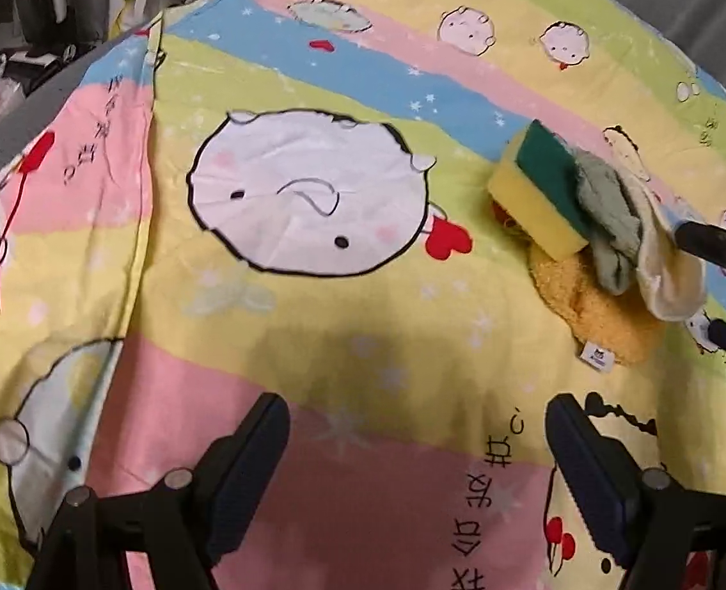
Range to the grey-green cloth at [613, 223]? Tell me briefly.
I'd say 17.0 cm.
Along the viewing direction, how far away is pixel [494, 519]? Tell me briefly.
It's roughly 14.1 cm from the lens.
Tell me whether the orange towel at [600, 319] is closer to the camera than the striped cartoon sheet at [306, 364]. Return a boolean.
false
